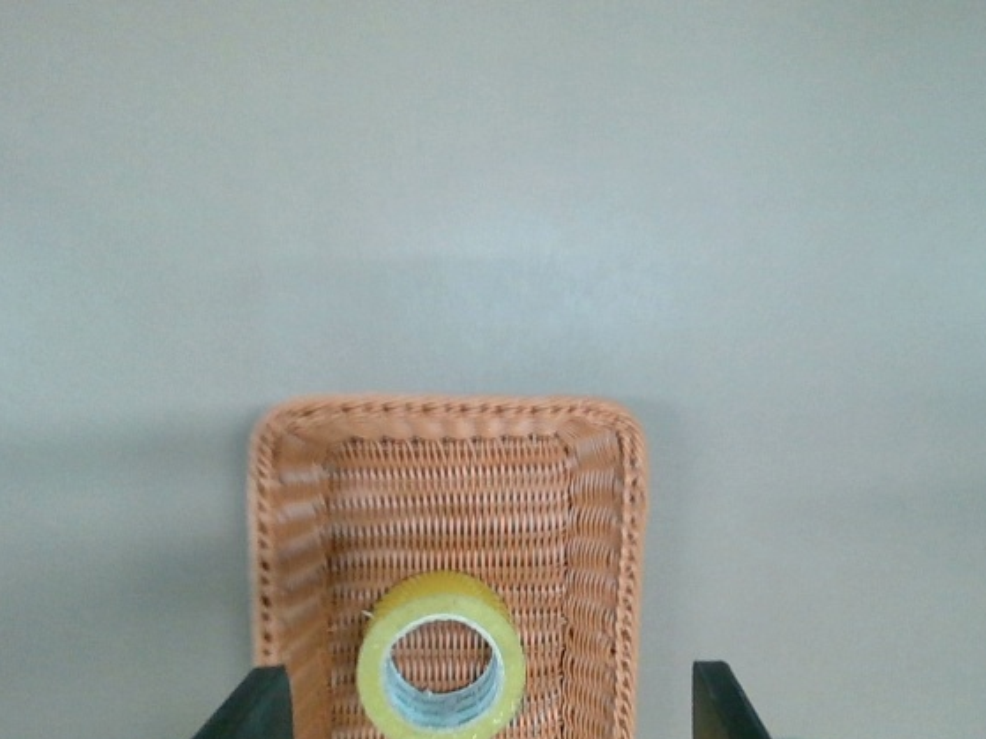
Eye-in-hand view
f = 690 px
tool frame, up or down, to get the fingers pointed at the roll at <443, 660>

down

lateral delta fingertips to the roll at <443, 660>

left: 5.2 centimetres

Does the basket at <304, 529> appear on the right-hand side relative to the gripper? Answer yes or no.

no

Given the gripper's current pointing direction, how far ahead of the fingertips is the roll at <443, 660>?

30.5 centimetres

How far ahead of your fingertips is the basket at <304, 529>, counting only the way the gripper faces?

27.2 centimetres

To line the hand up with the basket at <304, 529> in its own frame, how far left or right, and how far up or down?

left: 13.6 centimetres and down: 3.9 centimetres

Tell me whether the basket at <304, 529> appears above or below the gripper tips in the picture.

above

